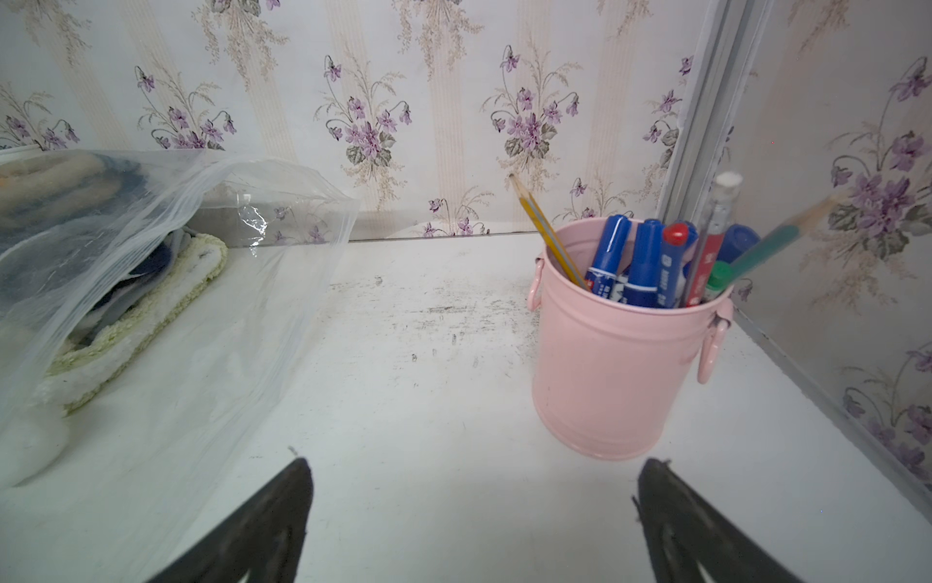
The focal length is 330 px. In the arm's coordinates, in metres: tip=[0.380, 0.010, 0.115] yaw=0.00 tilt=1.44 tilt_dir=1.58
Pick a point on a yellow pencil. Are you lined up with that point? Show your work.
Yellow pencil: pixel (545, 232)
Going straight down, the gripper lands: below the picture
Gap right in the picture ~ 0.044 m
Gap up in the picture ~ 0.124 m
Picture right, in the arm's axes = (cos(yaw), sin(yaw)) = (cos(0.00), sin(0.00)) = (1.000, 0.000)
Picture up, in the arm's axes = (-sin(yaw), cos(yaw)) = (0.000, 1.000)
Move = gap right * picture right + gap up * picture up = 0.044 * (1.000, 0.000) + 0.124 * (0.000, 1.000) = (0.044, 0.124) m
Target = tip + move = (0.380, 0.010) + (0.044, 0.124) = (0.424, 0.134) m
Distance to move = sqrt(0.044**2 + 0.124**2) = 0.132 m
Lined up (within 0.02 m)? 0.132 >= 0.02, so no
